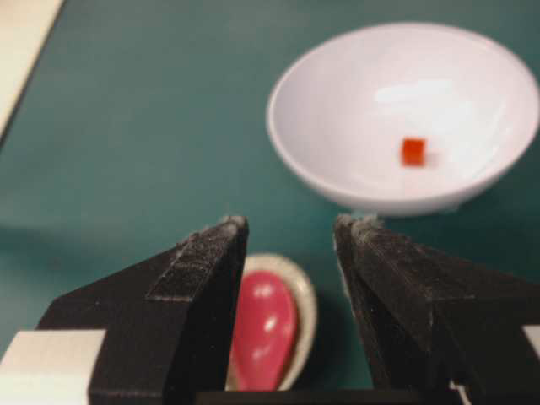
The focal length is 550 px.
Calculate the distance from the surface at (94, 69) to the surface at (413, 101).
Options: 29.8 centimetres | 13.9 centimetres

29.8 centimetres

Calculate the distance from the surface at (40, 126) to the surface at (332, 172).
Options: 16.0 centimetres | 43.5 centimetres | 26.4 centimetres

26.4 centimetres

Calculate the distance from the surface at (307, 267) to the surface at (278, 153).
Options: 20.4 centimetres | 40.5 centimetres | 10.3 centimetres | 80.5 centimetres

10.3 centimetres

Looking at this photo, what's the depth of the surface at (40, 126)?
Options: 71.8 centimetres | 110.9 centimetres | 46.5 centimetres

46.5 centimetres

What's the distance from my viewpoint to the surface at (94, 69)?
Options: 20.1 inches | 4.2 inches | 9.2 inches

20.1 inches

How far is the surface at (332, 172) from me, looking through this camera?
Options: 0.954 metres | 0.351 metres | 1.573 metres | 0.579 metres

0.351 metres

